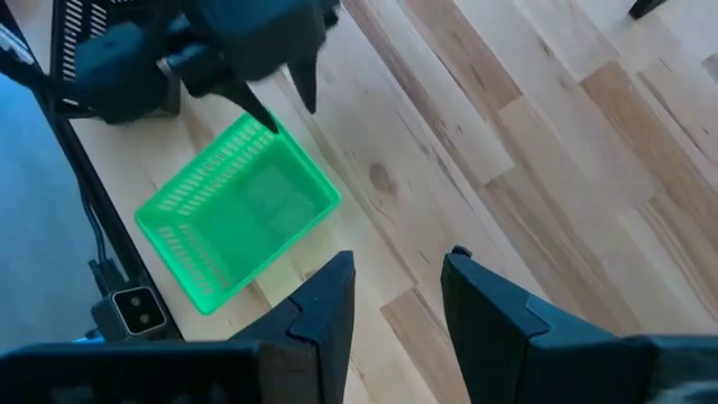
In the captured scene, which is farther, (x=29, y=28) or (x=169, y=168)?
(x=29, y=28)

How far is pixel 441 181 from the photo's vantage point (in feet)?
1.105

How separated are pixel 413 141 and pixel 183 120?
0.237 meters

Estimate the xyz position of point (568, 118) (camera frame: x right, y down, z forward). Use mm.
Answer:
(183, -77, 327)

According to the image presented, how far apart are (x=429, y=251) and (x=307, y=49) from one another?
20.6 cm

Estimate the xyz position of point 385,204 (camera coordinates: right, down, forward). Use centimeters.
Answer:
(1.9, 0.1, 34.1)

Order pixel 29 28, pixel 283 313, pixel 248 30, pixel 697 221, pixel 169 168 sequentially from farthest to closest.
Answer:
pixel 29 28 > pixel 169 168 > pixel 697 221 > pixel 248 30 > pixel 283 313

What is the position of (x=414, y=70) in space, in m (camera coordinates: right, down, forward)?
(0.047, -0.128, 0.348)

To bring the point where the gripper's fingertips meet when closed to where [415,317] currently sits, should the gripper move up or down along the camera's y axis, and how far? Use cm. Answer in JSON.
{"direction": "down", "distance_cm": 8.4}

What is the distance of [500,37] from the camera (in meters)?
0.340

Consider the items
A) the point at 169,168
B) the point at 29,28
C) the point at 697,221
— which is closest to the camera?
the point at 697,221

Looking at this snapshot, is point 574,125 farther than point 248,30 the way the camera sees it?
Yes

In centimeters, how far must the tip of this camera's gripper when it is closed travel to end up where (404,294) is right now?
23.4

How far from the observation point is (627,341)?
0.042 metres

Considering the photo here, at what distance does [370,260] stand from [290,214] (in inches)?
3.49

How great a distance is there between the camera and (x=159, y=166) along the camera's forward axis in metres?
0.373

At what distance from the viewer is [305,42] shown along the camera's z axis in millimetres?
196

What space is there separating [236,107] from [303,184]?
0.356ft

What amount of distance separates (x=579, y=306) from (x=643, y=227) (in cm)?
8.9

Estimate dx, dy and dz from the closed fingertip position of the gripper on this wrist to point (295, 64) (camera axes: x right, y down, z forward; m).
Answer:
(-0.054, -0.106, 0.120)

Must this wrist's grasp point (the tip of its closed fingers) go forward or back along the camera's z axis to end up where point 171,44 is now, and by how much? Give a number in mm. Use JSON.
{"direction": "forward", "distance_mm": 72}

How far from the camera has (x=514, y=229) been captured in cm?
32.6

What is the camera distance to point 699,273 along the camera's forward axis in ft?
1.001

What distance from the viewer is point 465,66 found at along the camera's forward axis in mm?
342

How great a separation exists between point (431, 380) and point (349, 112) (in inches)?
10.18

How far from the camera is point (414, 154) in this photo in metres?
0.342

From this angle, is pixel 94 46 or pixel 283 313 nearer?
pixel 283 313
